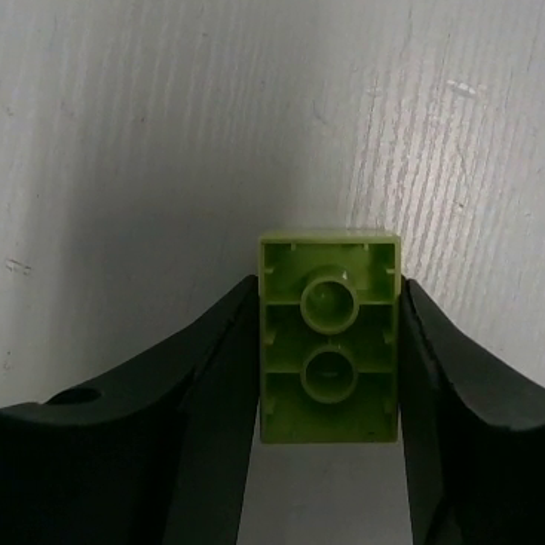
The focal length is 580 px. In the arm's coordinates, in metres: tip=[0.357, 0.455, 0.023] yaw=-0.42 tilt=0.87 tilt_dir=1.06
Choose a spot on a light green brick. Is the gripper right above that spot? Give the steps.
Light green brick: pixel (328, 360)
Where the gripper would land: (332, 291)
Error right in the picture: about -0.002 m
Error up in the picture: about -0.013 m
Picture right, in the arm's axes = (cos(yaw), sin(yaw)) = (cos(-0.42), sin(-0.42)) = (0.913, -0.408)
Picture up, in the arm's axes = (-sin(yaw), cos(yaw)) = (0.408, 0.913)
Move = error right * picture right + error up * picture up = -0.002 * (0.913, -0.408) + (-0.013) * (0.408, 0.913) = (-0.007, -0.011) m
Goal = tip + move = (0.357, 0.455) + (-0.007, -0.011) = (0.350, 0.444) m
Distance to move = sqrt((-0.007)^2 + (-0.011)^2) = 0.013 m
Lined up (within 0.02 m)? 0.013 < 0.02, so yes
